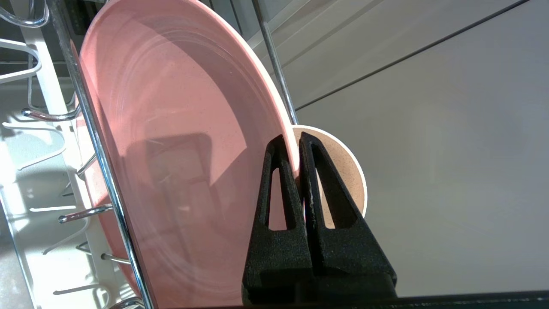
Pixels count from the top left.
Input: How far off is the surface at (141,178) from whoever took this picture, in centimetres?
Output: Approximately 19.9 cm
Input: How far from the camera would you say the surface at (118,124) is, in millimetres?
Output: Approximately 197 mm
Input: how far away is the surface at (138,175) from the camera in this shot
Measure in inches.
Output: Approximately 7.9 in
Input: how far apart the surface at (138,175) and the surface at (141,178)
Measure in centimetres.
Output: Approximately 0.4 cm
